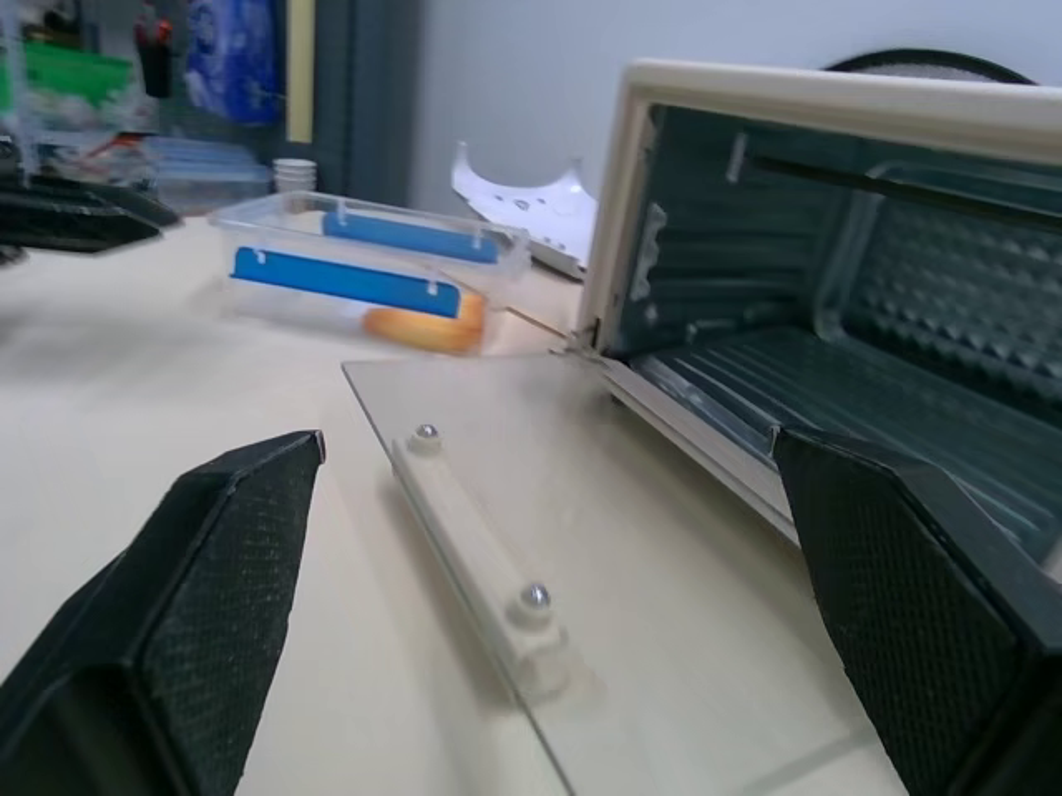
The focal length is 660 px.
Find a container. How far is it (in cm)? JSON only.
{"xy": [319, 261], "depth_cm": 41.4}
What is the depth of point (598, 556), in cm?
26.5
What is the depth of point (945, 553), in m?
0.064
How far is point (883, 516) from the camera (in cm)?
7.3
